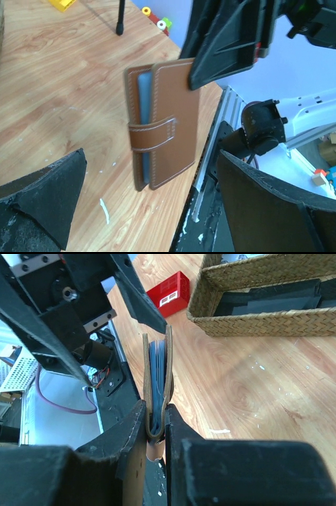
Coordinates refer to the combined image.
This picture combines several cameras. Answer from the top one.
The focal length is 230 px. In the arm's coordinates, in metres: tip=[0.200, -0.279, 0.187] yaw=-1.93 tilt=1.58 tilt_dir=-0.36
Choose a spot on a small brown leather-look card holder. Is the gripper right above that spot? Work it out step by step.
Small brown leather-look card holder: pixel (166, 126)
Going straight down, the gripper lands at: (71, 224)
Gap right in the picture ~ 0.014 m
Gap up in the picture ~ 0.031 m
Picture right, in the arm's axes = (cos(yaw), sin(yaw)) = (cos(-1.93), sin(-1.93)) = (-0.352, -0.936)
Picture up, in the arm's axes = (-sin(yaw), cos(yaw)) = (0.936, -0.352)
Move = gap right * picture right + gap up * picture up = 0.014 * (-0.352, -0.936) + 0.031 * (0.936, -0.352) = (0.024, -0.024) m
Target = tip + move = (0.200, -0.279) + (0.024, -0.024) = (0.224, -0.303) m
Length of the move = sqrt(0.024**2 + (-0.024)**2) = 0.034 m
Lined up (within 0.02 m)? 0.034 >= 0.02, so no
